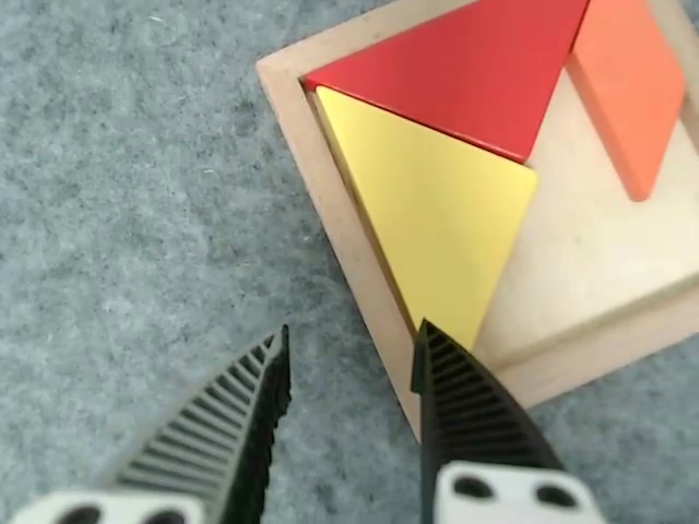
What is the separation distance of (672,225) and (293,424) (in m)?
0.12

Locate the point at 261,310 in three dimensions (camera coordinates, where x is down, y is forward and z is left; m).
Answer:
(0.013, 0.138, 0.024)

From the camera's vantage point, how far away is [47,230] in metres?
0.14

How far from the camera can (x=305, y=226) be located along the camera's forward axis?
139 mm

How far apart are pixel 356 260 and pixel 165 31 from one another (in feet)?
0.28

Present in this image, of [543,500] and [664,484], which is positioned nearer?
[543,500]

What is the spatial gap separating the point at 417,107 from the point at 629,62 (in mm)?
58

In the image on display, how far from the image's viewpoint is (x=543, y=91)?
0.13 meters

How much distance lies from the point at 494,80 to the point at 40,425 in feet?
0.52

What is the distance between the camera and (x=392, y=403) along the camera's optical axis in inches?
5.32

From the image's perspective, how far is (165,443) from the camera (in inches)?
3.23

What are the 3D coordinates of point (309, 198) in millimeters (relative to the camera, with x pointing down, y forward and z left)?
(-18, 139, 10)

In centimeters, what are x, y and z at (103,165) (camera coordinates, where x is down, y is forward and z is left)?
(-2.8, 14.3, 7.0)

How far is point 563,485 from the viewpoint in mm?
69

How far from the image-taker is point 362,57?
138 millimetres

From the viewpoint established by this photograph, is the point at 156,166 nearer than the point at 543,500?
No

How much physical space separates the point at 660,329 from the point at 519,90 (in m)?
0.07

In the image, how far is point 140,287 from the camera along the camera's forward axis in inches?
5.52

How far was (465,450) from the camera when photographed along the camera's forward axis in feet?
0.26

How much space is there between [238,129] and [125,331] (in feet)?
0.21
